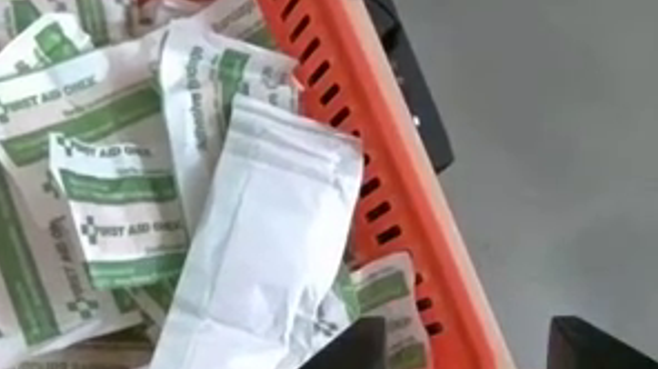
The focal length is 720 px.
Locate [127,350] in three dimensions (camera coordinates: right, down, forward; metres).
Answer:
(-0.046, 0.039, 0.171)

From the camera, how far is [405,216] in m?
0.185

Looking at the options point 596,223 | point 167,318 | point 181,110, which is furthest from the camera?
point 596,223

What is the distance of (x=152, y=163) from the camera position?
0.175 m

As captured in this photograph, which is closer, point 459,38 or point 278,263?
point 278,263

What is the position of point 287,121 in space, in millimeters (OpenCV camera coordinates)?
(-10, -16, 183)

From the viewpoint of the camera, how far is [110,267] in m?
0.156

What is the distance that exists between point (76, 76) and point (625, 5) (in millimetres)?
1476

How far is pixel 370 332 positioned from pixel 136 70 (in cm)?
11.2

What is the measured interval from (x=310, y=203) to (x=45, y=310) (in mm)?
62

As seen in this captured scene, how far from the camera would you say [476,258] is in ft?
3.912

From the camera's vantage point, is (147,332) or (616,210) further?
(616,210)

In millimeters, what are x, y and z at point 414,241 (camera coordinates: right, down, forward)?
(23, 15, 185)

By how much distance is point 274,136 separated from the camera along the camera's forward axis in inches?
6.98

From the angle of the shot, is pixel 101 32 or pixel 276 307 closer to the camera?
pixel 276 307

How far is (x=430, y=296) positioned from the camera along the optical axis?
0.183 m

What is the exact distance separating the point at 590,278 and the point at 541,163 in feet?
0.741

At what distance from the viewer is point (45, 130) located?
0.546 ft

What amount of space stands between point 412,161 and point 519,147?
3.729 ft

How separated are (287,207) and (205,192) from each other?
0.020 metres

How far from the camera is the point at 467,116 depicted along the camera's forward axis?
1.263 m

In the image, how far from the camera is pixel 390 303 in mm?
181

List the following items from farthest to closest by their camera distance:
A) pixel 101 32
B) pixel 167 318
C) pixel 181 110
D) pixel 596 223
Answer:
1. pixel 596 223
2. pixel 101 32
3. pixel 181 110
4. pixel 167 318
